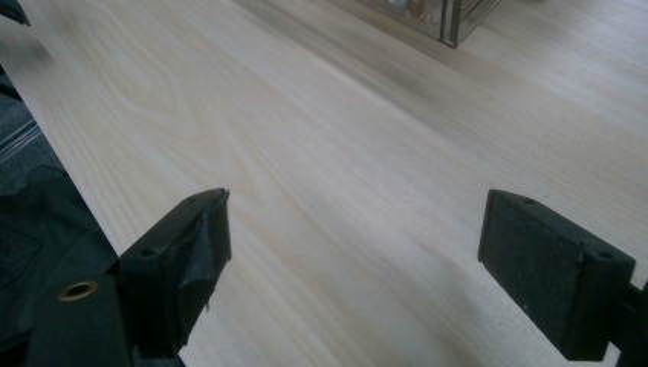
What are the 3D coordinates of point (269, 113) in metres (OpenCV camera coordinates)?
(-0.028, -0.036, 0.172)

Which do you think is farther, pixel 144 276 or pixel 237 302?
pixel 237 302

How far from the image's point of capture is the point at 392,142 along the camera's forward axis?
153 millimetres

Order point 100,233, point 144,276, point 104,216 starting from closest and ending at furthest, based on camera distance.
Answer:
point 144,276, point 104,216, point 100,233

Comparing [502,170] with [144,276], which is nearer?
[144,276]

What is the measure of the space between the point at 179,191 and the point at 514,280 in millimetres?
142

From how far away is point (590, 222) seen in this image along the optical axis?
0.125 meters

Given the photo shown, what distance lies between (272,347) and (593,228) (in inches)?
5.06

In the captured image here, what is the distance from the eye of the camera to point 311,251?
0.137 m

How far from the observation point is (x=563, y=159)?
0.137m

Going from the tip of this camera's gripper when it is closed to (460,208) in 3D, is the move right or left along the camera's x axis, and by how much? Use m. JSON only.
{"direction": "right", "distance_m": 0.047}

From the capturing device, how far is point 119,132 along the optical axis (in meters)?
0.184

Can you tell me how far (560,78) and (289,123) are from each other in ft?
0.423

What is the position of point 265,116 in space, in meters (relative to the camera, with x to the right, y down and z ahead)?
(-0.030, -0.034, 0.171)

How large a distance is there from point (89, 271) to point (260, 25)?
0.649ft

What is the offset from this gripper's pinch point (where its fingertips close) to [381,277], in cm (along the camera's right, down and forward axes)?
(1.4, 3.0, 1.6)

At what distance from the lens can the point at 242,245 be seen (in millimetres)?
143

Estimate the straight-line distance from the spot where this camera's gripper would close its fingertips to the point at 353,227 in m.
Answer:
0.029

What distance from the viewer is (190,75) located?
19.4 cm

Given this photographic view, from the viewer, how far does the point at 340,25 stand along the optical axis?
0.192m

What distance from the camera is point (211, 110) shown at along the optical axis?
0.587ft

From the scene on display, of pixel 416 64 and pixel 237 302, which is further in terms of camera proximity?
pixel 416 64

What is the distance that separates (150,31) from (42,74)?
0.254 ft

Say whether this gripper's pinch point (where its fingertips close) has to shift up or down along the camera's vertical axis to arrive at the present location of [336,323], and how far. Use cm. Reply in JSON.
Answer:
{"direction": "down", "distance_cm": 4.6}

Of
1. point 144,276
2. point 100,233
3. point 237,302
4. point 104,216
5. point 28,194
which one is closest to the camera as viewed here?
point 144,276

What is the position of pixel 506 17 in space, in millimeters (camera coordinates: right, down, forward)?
(97, -88, 174)

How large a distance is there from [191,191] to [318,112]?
73mm
